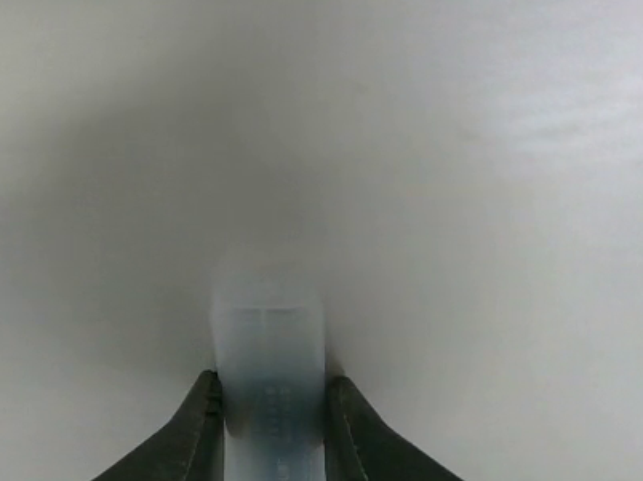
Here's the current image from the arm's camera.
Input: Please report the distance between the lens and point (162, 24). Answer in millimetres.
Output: 106
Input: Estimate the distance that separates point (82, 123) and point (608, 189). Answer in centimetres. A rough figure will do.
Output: 10
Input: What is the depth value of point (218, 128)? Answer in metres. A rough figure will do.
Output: 0.11
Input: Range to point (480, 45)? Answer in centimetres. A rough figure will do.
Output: 11
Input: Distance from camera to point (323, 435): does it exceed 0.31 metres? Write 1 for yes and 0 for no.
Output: 0
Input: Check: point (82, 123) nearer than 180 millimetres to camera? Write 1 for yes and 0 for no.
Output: 1
